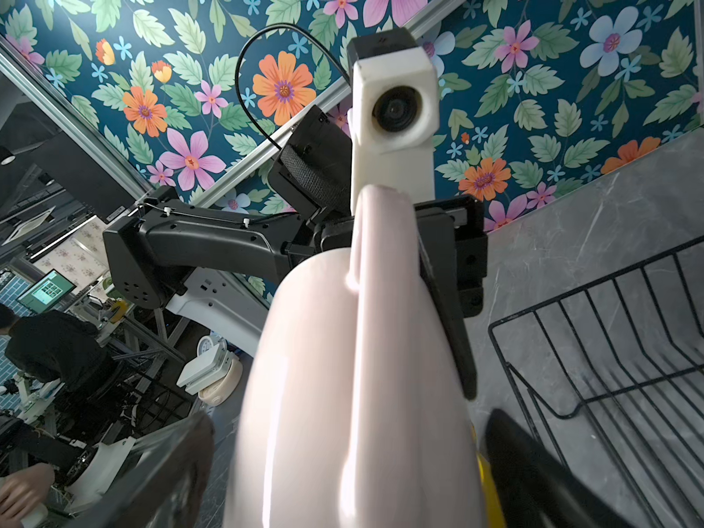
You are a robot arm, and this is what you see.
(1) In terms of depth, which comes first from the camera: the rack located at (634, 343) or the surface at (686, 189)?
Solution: the rack located at (634, 343)
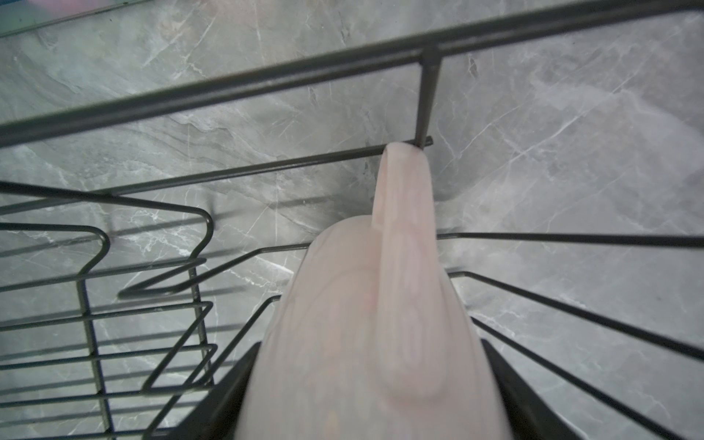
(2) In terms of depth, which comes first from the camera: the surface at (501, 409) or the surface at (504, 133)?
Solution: the surface at (501, 409)
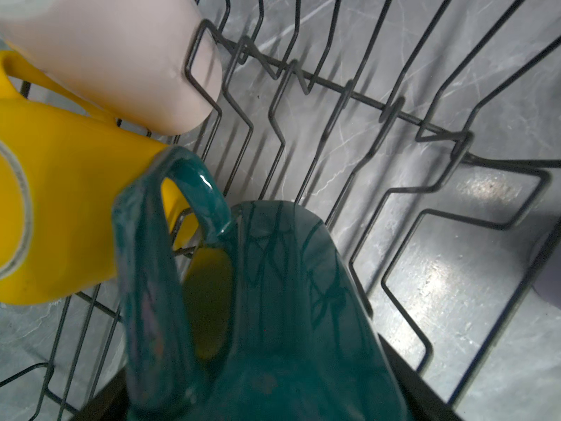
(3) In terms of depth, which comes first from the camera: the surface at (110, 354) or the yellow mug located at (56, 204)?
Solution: the yellow mug located at (56, 204)
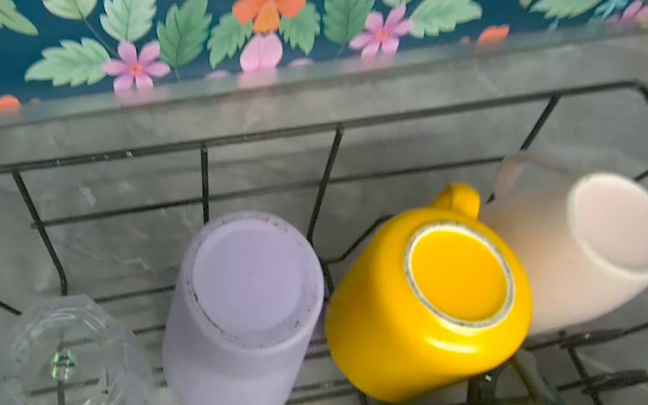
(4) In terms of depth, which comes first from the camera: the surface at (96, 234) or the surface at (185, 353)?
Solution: the surface at (185, 353)
